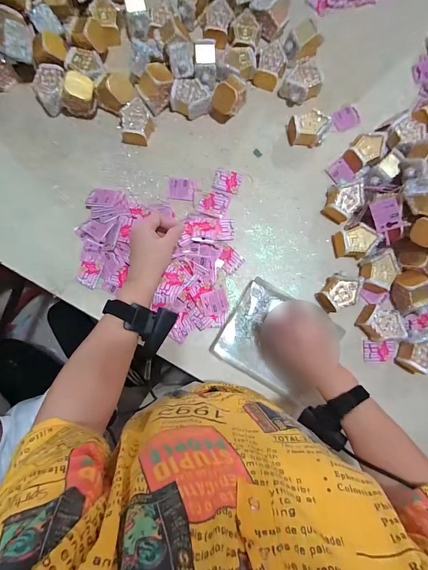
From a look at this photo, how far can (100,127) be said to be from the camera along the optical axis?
646 millimetres

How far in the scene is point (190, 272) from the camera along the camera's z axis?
0.591 metres

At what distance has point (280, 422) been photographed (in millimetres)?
348

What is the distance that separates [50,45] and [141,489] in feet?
2.512

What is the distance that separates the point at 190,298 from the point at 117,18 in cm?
61.1

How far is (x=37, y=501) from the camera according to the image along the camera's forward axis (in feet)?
0.743

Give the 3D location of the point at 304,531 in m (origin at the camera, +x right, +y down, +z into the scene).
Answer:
(0.065, 0.178, 0.218)

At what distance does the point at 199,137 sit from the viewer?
0.657m

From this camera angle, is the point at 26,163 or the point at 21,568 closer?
the point at 21,568

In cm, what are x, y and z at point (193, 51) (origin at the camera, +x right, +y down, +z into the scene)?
(-4.1, -46.9, 60.4)

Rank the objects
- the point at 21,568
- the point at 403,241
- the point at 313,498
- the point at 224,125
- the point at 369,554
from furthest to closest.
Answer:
the point at 224,125, the point at 403,241, the point at 313,498, the point at 369,554, the point at 21,568

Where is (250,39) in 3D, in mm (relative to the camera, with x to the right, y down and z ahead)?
(77, -518, 636)

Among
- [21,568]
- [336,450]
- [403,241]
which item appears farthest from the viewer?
[403,241]

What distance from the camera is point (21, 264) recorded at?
0.616 metres

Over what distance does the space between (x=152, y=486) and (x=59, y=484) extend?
0.246 feet

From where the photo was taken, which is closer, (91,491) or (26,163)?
(91,491)

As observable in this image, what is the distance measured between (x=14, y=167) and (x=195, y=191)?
378 mm

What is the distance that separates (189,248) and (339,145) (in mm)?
406

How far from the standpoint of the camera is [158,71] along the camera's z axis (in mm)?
584

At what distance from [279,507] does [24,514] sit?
0.187 meters

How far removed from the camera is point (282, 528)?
0.715 ft

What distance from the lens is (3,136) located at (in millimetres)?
633

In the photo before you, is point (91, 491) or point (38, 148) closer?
point (91, 491)
